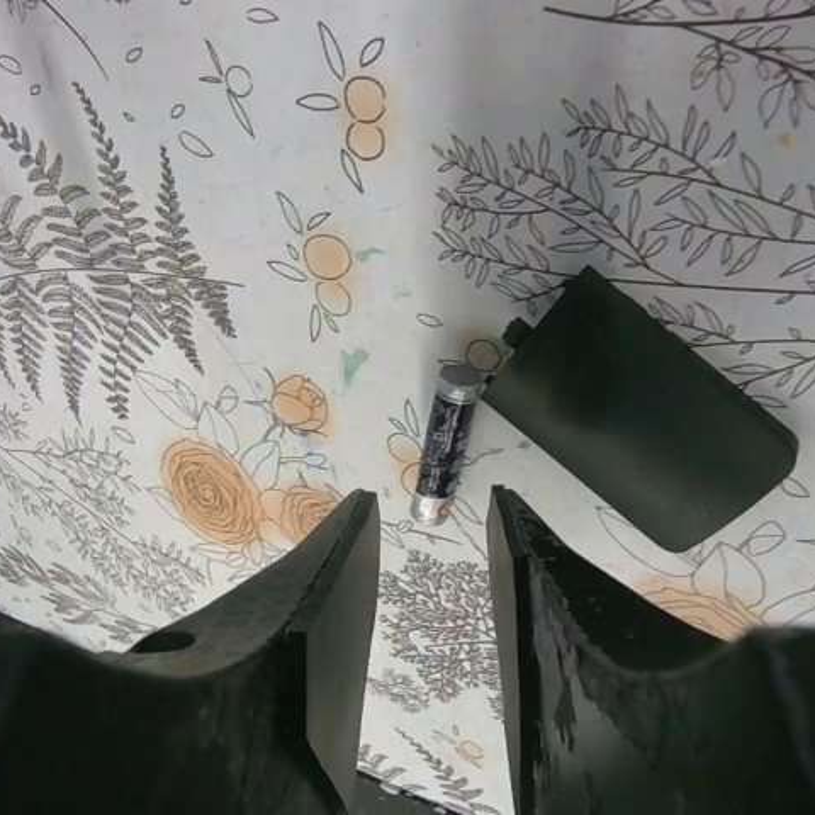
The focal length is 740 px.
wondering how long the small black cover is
6 cm
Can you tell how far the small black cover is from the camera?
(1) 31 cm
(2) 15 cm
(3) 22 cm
2
